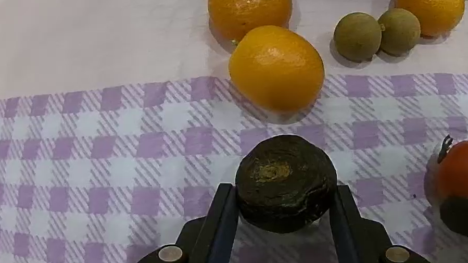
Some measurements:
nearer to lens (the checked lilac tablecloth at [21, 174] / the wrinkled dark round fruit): wrinkled dark round fruit
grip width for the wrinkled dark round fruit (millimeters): 36
